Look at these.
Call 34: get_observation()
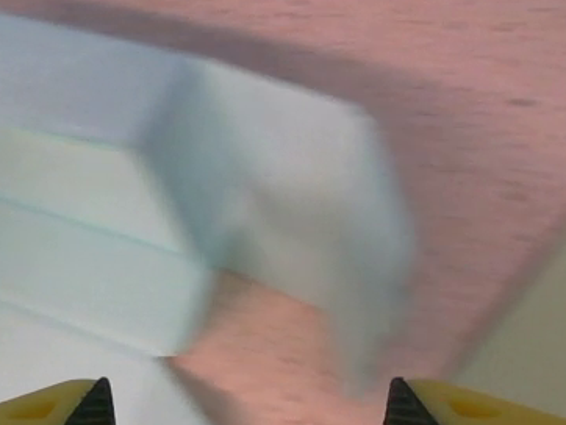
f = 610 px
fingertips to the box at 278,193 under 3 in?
no
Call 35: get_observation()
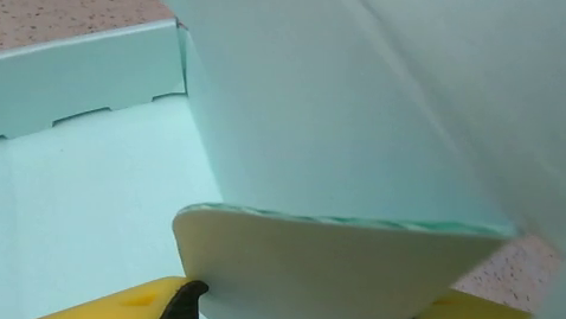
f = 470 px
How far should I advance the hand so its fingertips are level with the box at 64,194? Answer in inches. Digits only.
3.9
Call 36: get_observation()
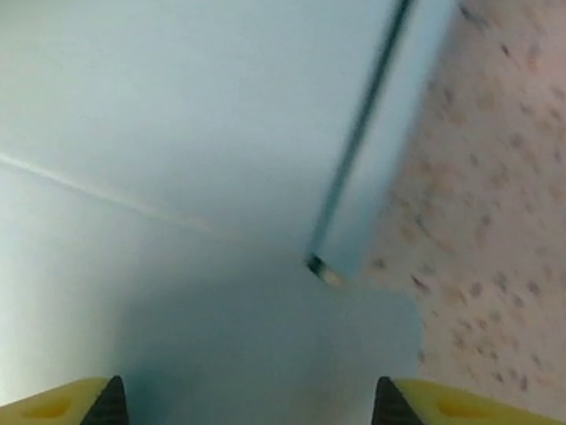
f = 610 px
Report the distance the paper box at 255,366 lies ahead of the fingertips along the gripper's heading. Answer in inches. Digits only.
0.2
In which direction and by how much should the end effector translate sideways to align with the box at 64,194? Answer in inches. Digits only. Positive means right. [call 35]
-3.7
